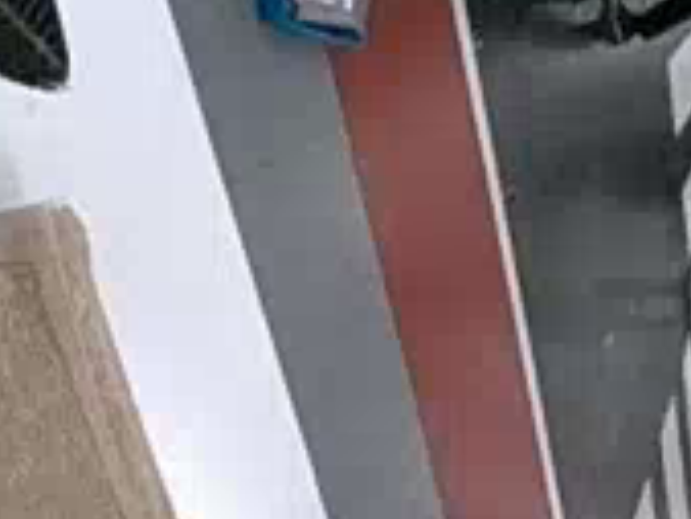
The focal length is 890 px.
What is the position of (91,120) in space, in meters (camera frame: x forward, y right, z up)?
(0.364, -0.099, 0.055)

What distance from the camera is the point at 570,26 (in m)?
4.038

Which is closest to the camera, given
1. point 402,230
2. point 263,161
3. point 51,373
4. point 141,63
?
point 51,373

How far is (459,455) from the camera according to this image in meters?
2.635

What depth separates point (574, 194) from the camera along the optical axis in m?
3.906

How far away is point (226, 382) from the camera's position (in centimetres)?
42.1

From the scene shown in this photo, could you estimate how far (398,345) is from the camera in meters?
2.345

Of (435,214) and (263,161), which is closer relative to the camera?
(263,161)

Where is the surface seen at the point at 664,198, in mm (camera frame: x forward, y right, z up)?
(5740, 2117, 406)

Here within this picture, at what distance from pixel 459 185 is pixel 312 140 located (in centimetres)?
84.7

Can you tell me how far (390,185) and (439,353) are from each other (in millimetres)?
532

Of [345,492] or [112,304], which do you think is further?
[345,492]

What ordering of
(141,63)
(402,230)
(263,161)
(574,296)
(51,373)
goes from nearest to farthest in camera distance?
1. (51,373)
2. (141,63)
3. (263,161)
4. (402,230)
5. (574,296)

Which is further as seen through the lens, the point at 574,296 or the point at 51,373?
the point at 574,296

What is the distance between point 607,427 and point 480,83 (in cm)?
194.1

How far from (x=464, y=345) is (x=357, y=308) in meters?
0.655

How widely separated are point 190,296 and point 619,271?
4375 millimetres

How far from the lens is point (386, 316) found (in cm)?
231.3

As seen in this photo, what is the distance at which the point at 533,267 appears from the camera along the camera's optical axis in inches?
131.99

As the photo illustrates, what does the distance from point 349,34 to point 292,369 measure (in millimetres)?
757

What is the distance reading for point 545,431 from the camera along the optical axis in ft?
11.001

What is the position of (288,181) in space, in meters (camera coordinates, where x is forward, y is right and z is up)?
(1.959, -0.119, 0.167)

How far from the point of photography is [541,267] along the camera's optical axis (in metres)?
3.419
